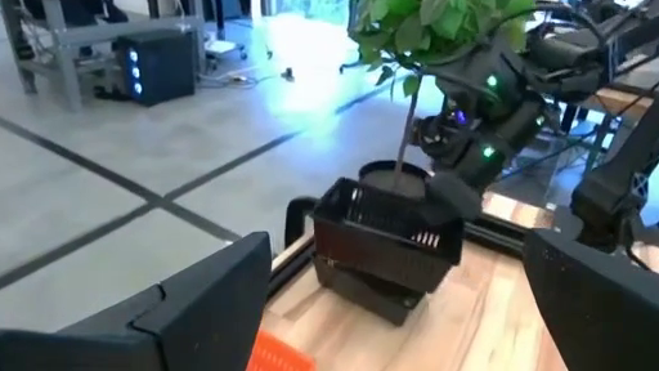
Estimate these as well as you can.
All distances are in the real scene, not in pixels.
Going straight from pixel (72, 148) to pixel (32, 214) covers 0.71m.
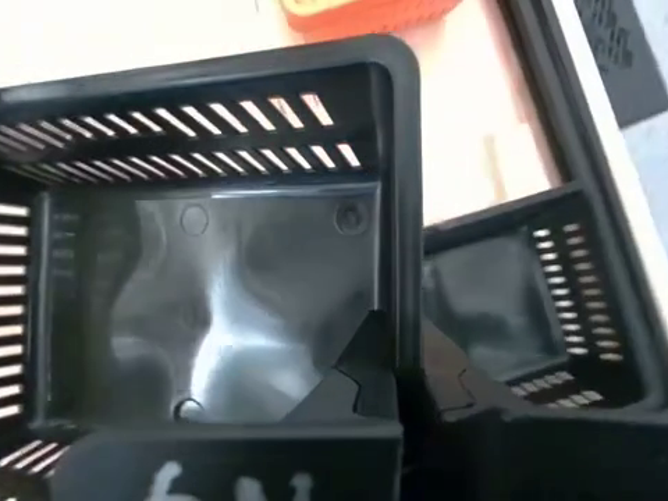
Going straight from pixel (66, 379) to pixel (297, 379) covers 0.09m.
